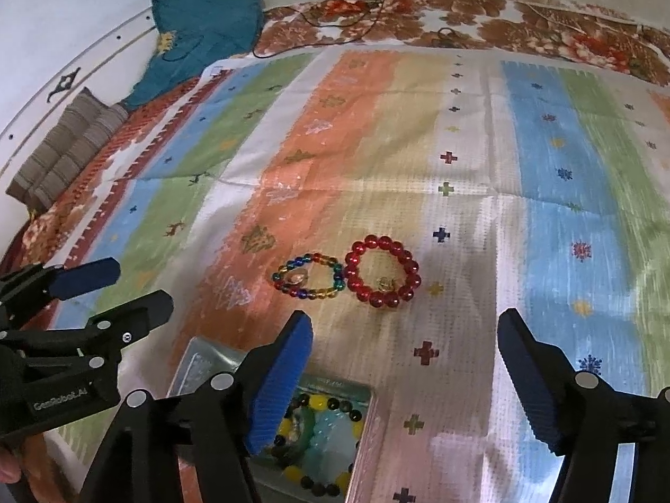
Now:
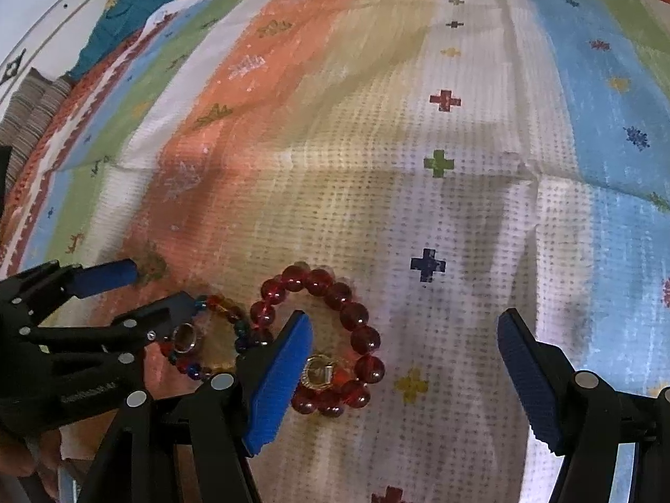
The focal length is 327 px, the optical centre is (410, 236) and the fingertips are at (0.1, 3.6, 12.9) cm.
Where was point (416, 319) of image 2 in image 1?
[436, 258]
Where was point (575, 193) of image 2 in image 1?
[518, 201]
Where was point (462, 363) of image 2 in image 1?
[459, 277]
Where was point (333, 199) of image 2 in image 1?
[390, 205]
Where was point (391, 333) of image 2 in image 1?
[424, 264]
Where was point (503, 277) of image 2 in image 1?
[479, 239]
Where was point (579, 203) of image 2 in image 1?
[519, 206]
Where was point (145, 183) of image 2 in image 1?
[248, 193]
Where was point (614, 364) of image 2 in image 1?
[545, 285]
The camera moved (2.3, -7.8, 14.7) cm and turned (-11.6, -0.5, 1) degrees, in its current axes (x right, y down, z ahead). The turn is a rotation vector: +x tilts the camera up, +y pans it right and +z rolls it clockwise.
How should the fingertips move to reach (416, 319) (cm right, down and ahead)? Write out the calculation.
In image 1: (436, 258)
Lens distortion: small
Without the rotation = (436, 258) rotated by (11.6, 0.5, -1) degrees = (439, 191)
Shift in y = 191 - 319 = -128 px
Pixels from centre = 191 - 236 = -45 px
Depth = (focal length * move down - pixels from centre * move ahead) / shift = (327 * (-7.8) - (-45) * 14.7) / (-128) = (-2550.6 - (-661.5)) / (-128) = -1889.1 / (-128) = 14.8 cm
Right of the camera = (x - centre x) * depth / focal length = (416 - 410) * 14.8 / 327 = 0.3 cm
Down from the camera = (y - centre y) * depth / focal length = (319 - 236) * 14.8 / 327 = 3.8 cm
From the fingertips = (right, down, depth) - fingertips = (0.3, 3.8, 14.8) - (0.1, 3.6, 12.9) = (0.2, 0.2, 1.9) cm
Is that point where the fingertips would close? no
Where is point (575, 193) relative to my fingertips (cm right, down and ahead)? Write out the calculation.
In image 1: (518, 201)
Lens distortion: large, but it has little effect on this depth
Without the rotation = (518, 201) rotated by (11.6, 0.5, -1) degrees = (525, 129)
Shift in y = 129 - 193 = -64 px
Pixels from centre = 129 - 236 = -107 px
Depth = (focal length * move down - pixels from centre * move ahead) / shift = (327 * (-7.8) - (-107) * 14.7) / (-64) = (-2550.6 - (-1572.9)) / (-64) = -977.7 / (-64) = 15.3 cm
Right of the camera: about 8.6 cm
Down from the camera: about -2.2 cm
From the fingertips = (right, down, depth) - fingertips = (8.6, -2.2, 15.3) - (0.1, 3.6, 12.9) = (8.5, -5.8, 2.4) cm
Is that point where the fingertips would close? no
